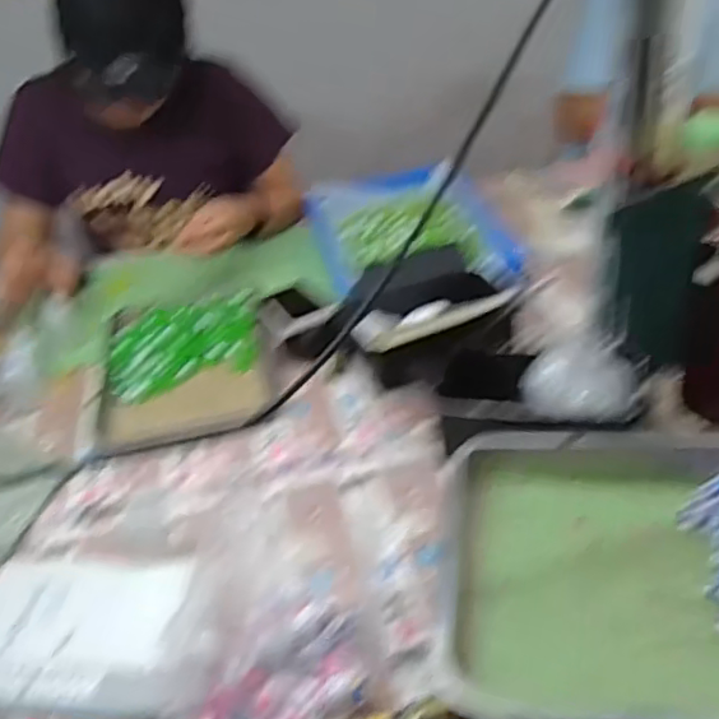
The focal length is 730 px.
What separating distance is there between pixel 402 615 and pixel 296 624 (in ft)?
0.286

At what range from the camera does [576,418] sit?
64.1 centimetres

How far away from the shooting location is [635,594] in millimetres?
558

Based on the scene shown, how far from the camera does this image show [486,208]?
1105 millimetres

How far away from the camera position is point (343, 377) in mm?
843

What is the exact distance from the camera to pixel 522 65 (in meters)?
1.867

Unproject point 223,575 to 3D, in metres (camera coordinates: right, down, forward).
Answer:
(-0.101, 0.159, 0.550)

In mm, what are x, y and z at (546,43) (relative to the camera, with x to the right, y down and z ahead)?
(482, -817, 1838)

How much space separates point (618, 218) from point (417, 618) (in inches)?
15.19

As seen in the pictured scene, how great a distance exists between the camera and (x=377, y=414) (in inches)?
31.02

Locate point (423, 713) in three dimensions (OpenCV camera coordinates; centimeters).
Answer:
(4.3, 23.6, 50.8)

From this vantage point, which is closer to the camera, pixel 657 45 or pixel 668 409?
pixel 657 45

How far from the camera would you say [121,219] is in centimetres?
113.4

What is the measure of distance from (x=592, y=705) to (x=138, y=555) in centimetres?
39.0

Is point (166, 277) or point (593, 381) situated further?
point (166, 277)

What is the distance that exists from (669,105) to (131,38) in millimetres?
670

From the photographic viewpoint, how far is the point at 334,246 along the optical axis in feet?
3.416

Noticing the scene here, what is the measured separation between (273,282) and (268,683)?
0.639 meters

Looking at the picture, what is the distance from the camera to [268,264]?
3.634 ft

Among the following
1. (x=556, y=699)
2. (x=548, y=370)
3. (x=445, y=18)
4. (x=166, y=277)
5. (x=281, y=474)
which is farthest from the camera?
(x=445, y=18)

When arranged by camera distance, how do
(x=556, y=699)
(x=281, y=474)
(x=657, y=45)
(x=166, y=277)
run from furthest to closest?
1. (x=166, y=277)
2. (x=281, y=474)
3. (x=657, y=45)
4. (x=556, y=699)

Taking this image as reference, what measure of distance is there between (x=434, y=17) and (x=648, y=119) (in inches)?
63.80

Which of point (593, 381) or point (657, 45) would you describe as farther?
point (593, 381)
